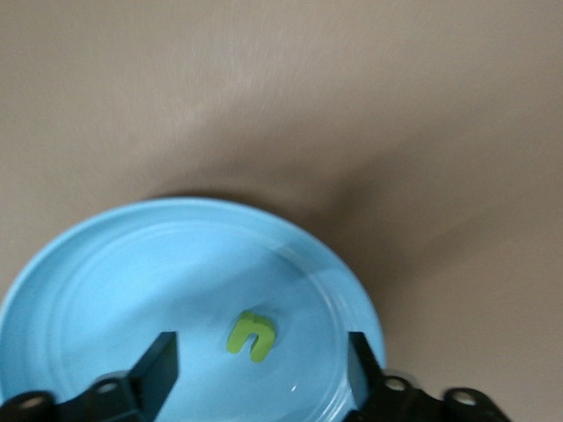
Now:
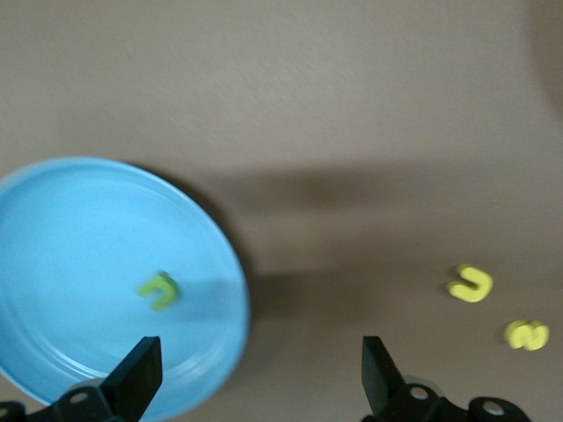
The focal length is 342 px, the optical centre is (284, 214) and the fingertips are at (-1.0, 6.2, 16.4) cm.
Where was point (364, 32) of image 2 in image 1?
out of view
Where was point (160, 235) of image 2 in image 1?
[223, 269]
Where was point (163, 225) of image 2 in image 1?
[221, 256]
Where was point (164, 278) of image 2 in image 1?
[251, 318]
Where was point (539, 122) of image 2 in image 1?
out of view
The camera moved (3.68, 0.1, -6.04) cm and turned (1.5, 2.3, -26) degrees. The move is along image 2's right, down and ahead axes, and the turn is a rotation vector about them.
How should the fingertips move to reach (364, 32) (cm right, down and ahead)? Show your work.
Same point in image 1: out of view, so can't triangulate
Depth ≈ 21.3 cm
Right of the camera ≈ 5.1 cm
Down from the camera ≈ -11.5 cm
From the fingertips = (right, down, depth) - fingertips = (5.1, -11.5, 21.3) - (-1.0, 6.2, 16.4) = (6.1, -17.7, 4.9) cm
Between the fingers? no
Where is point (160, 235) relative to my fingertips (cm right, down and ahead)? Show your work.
Same point in image 1: (223, 269)
Lens distortion: small
Without the rotation = (223, 269) rotated by (-1.5, -2.3, 26) degrees = (189, 243)
Shift in x = 189 - 160 = 29 px
Pixels from centre = 189 - 284 = -95 px
Depth = (focal length · move right - pixels from centre · move ahead) / shift = (342 · 3.68 - (-95) · (-6.04)) / 29 = (1258.56 - 573.8) / 29 = 684.76 / 29 = 23.6 cm
Right of the camera = (x - centre x) · depth / focal length = (160 - 284) · 23.6 / 342 = -8.6 cm
Down from the camera = (y - centre y) · depth / focal length = (235 - 214) · 23.6 / 342 = 1.4 cm
From the fingertips = (right, down, depth) - fingertips = (-8.6, 1.4, 23.6) - (-1.0, 6.2, 16.4) = (-7.6, -4.8, 7.2) cm
Between the fingers? no
